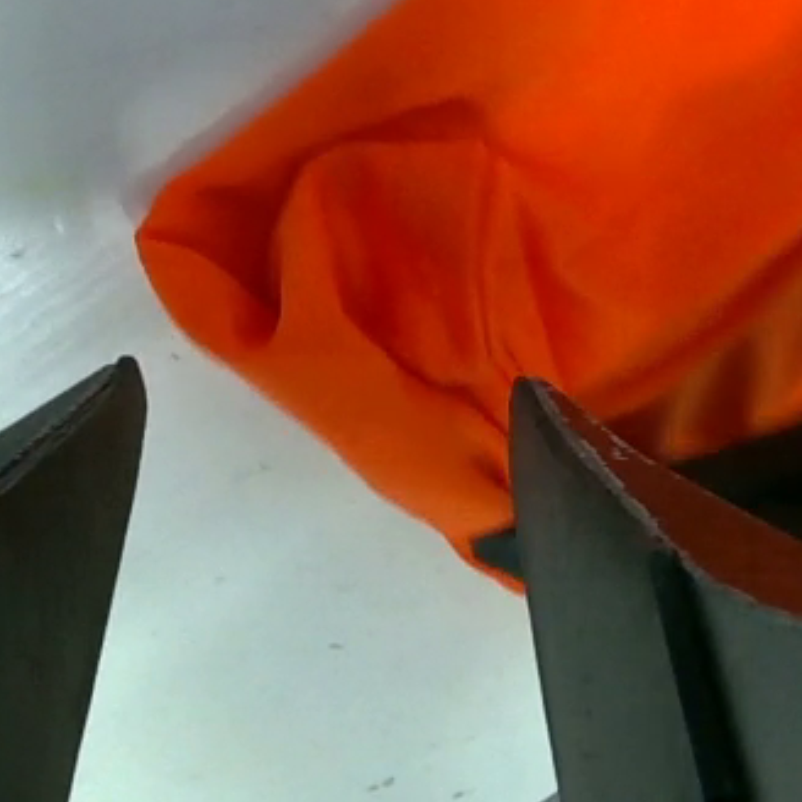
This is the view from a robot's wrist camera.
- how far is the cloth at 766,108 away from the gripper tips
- 0.121 m
